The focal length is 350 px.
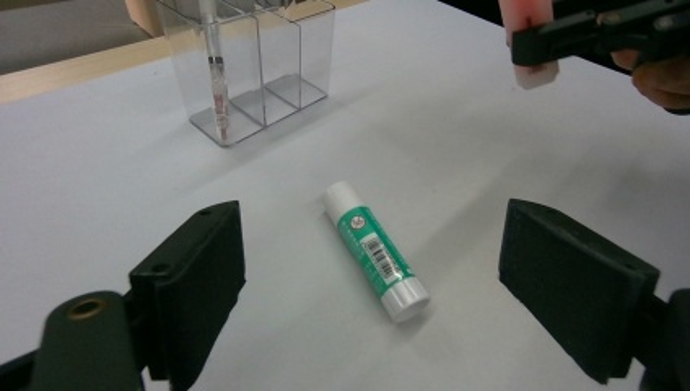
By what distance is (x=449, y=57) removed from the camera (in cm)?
44.4

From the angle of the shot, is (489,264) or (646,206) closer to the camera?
(489,264)

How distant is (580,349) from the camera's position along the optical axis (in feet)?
0.245

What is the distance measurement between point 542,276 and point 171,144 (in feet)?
0.936

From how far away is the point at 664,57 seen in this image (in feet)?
0.580

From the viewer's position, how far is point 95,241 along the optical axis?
0.220 meters

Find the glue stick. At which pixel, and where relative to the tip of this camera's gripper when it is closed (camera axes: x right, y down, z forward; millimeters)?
(375, 250), offset (8, 25, 94)

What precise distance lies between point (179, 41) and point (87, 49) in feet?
6.275

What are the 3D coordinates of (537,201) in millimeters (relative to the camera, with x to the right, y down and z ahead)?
(157, 5, 283)

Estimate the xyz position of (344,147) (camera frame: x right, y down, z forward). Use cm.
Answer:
(0.1, -4.1, 30.6)

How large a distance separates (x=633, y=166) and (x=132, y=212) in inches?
16.70

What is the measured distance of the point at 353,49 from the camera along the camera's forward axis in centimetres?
43.6

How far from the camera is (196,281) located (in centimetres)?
7.0

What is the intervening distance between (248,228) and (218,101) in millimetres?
99

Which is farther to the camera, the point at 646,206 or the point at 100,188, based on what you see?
the point at 646,206

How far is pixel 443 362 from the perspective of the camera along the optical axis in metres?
0.190

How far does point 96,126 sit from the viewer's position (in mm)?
295

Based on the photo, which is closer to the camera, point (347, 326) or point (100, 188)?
point (347, 326)
